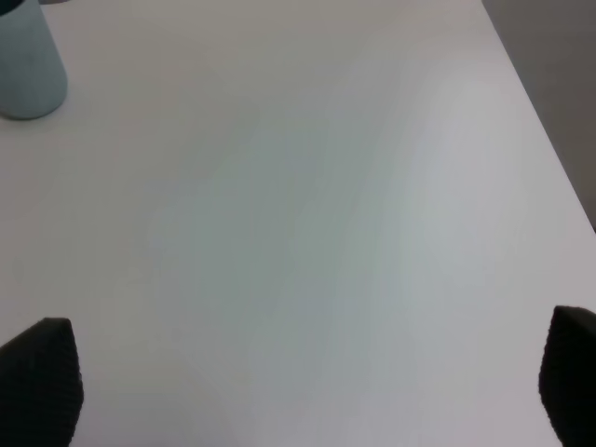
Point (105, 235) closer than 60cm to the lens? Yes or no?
yes
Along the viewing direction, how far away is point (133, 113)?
I'd estimate 50.6cm.
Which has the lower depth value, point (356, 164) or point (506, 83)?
It looks like point (356, 164) is nearer.
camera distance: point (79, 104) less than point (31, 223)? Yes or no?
no
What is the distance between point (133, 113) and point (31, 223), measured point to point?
My estimate is 13.8cm.
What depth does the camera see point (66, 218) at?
Depth: 42.9cm.
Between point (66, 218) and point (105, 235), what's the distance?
3.5cm or so.
